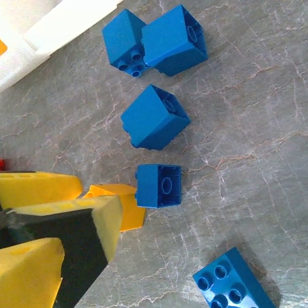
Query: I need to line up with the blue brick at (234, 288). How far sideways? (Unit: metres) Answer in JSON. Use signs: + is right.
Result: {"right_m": 0.026}
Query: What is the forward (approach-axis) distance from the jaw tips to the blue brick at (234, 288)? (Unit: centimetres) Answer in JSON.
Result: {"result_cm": 3.8}
